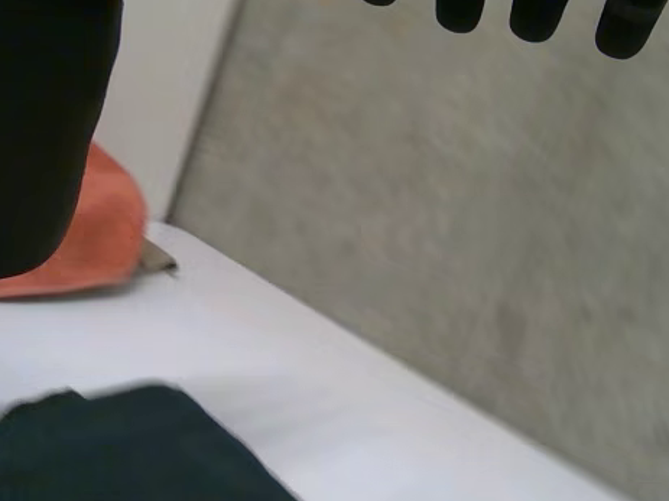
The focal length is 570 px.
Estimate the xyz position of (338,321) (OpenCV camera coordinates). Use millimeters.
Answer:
(6, 94, 768)

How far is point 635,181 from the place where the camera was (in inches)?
22.12

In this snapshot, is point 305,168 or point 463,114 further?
point 305,168

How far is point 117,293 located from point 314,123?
1.217ft

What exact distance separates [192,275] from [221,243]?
0.17 m

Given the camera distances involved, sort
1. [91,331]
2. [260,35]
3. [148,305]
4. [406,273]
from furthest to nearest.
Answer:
[260,35] → [406,273] → [148,305] → [91,331]

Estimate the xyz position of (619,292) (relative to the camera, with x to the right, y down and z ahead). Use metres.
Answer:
(0.289, 0.043, 0.567)

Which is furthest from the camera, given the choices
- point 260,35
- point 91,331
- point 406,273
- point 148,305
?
point 260,35

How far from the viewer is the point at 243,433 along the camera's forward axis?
0.42 meters

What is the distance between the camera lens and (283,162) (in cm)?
84.1

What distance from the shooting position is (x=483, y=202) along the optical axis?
0.66m

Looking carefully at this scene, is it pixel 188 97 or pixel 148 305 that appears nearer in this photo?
pixel 148 305

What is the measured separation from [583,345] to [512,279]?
0.10 metres

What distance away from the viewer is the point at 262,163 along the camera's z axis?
2.845 feet

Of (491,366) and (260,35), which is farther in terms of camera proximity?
(260,35)

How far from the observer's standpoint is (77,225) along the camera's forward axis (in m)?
0.55

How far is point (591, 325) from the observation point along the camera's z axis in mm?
581

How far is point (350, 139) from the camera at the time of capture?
773 mm

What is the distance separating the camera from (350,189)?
30.26 inches

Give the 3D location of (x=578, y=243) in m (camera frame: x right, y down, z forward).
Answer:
(0.258, -0.008, 0.592)

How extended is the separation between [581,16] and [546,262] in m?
0.27

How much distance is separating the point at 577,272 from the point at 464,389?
186 millimetres

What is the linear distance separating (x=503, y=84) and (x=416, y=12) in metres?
0.16
